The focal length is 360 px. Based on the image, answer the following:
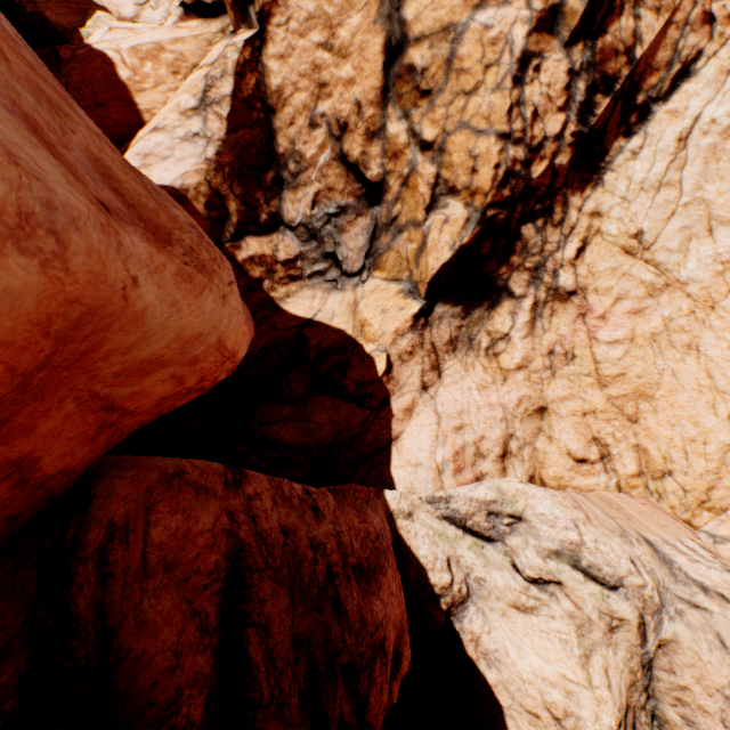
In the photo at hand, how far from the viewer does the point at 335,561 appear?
278 inches

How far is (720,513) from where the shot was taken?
12281 millimetres

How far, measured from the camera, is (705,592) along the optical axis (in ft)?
27.4

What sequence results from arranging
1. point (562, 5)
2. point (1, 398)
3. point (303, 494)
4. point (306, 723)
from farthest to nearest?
1. point (562, 5)
2. point (303, 494)
3. point (306, 723)
4. point (1, 398)

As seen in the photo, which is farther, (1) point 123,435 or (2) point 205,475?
(2) point 205,475

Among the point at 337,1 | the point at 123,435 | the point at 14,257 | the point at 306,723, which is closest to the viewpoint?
the point at 14,257

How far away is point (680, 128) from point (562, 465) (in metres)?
12.5

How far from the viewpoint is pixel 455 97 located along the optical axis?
11.8 m

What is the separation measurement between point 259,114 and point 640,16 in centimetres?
1341

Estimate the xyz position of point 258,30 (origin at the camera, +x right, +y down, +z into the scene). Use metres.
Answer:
(-4.10, -12.87, 14.03)

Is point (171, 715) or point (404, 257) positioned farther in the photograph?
point (404, 257)

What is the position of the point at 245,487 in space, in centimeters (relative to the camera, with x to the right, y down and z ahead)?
(-252, 260, 773)

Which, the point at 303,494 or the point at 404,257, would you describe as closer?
the point at 303,494

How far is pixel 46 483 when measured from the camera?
17.6ft

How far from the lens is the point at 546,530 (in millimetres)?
9367

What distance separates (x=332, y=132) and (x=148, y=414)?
12.6 m

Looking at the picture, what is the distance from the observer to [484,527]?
10000 mm

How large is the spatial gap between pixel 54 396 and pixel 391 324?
10.3 m

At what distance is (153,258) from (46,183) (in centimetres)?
186

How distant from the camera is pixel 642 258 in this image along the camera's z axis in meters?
13.4

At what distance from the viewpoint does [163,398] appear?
657cm

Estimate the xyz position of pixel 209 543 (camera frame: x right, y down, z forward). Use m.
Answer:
(-2.62, 3.01, 6.15)

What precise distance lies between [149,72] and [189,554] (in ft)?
65.1
